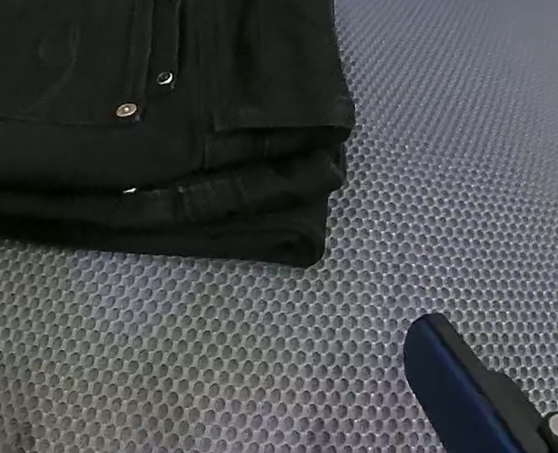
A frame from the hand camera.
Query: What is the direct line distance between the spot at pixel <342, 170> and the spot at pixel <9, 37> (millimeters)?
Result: ~197 millimeters
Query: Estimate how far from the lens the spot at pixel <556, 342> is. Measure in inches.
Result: 8.2 inches from the camera.
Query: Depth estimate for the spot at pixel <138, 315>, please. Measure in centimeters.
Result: 19.9 centimeters, roughly.
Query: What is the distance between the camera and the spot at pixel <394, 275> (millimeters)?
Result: Estimated at 220 millimeters.
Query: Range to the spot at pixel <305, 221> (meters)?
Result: 0.207 meters.
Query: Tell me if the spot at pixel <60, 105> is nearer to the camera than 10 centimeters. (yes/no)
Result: no
